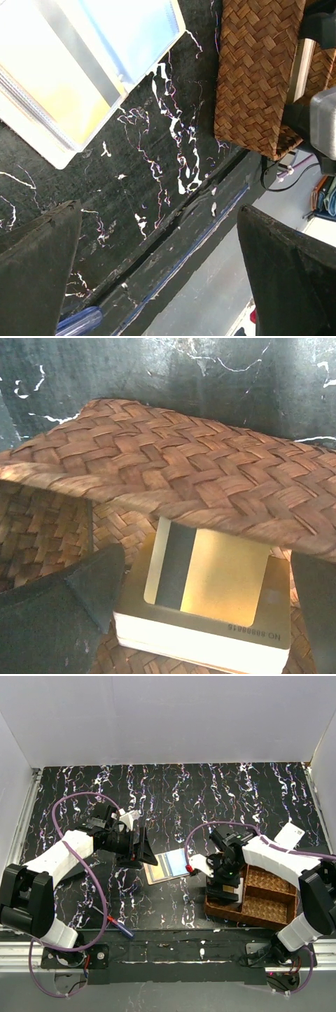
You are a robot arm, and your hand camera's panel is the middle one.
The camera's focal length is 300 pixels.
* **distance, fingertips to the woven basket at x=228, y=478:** 6.2 centimetres
